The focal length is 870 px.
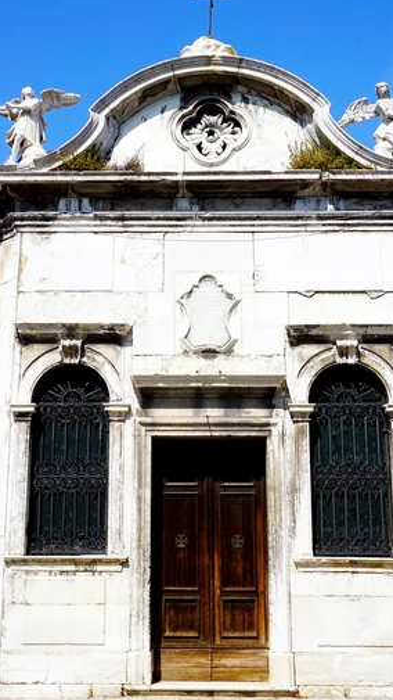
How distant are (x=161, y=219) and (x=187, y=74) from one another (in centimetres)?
182

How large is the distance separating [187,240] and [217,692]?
15.9 ft

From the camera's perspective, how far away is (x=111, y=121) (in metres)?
10.3

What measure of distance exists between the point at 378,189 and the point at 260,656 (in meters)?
5.33

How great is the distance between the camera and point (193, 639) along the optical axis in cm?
927

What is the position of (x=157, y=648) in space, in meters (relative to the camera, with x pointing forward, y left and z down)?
(9.23, 0.42, 3.14)

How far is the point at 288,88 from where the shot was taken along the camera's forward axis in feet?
33.4

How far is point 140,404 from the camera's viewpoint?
953 centimetres

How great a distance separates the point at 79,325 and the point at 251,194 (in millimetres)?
2482

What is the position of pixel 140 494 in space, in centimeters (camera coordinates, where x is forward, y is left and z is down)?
(935, 60, 154)

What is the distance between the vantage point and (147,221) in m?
9.99

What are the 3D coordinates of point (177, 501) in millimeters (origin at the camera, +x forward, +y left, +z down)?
(9574, 204, 1653)

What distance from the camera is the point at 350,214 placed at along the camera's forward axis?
9.93 meters

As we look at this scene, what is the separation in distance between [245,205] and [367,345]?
2140mm

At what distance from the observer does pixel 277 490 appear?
9.30 metres

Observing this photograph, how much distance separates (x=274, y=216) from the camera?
9.95 metres

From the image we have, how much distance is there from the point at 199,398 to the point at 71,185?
9.40 feet

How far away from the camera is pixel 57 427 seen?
9673 millimetres
